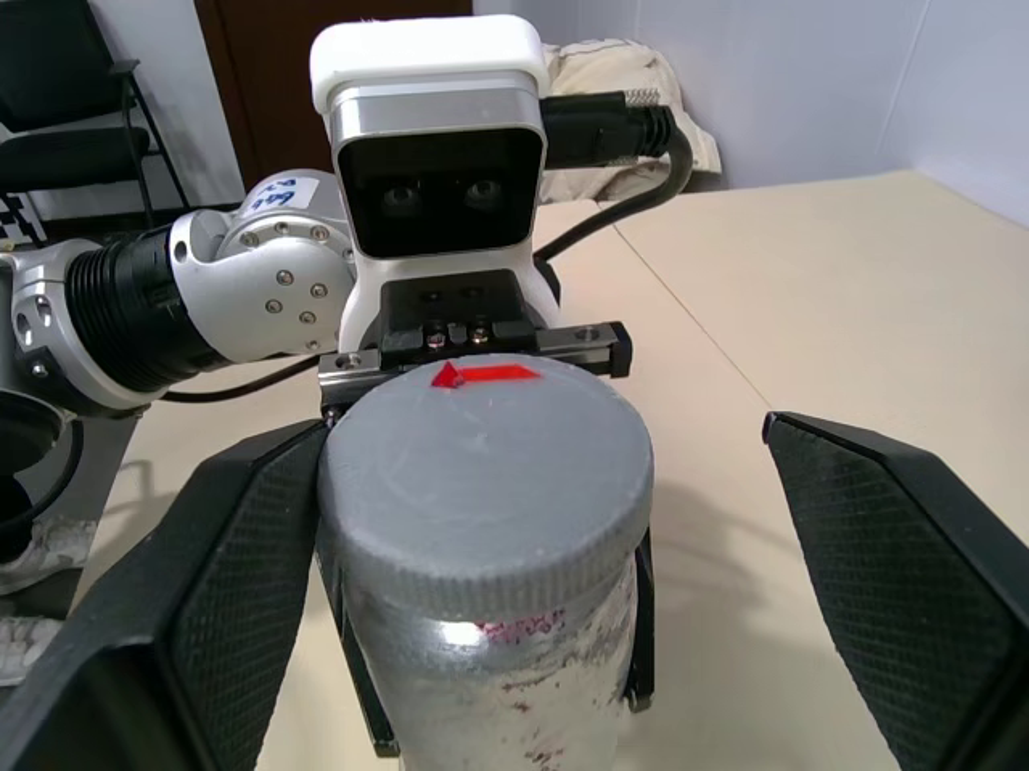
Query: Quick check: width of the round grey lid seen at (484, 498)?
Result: 4.5 centimeters
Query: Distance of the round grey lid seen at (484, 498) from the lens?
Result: 8.2 centimeters
